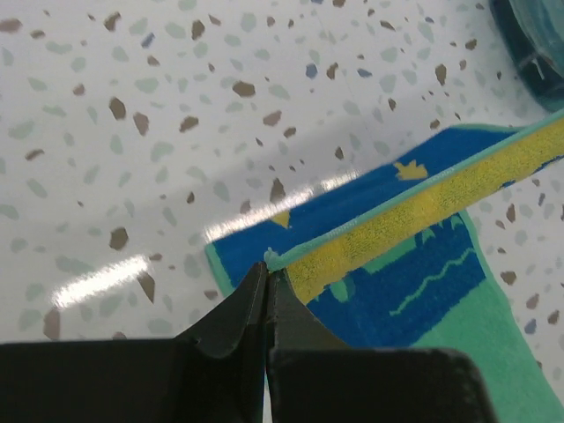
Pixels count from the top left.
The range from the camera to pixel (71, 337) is 0.265 meters.
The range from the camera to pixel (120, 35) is 0.303 meters.
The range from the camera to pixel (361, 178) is 0.335 meters.
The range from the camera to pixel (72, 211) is 0.277 meters.
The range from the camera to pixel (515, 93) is 0.392 meters.
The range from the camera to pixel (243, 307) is 0.094 meters.
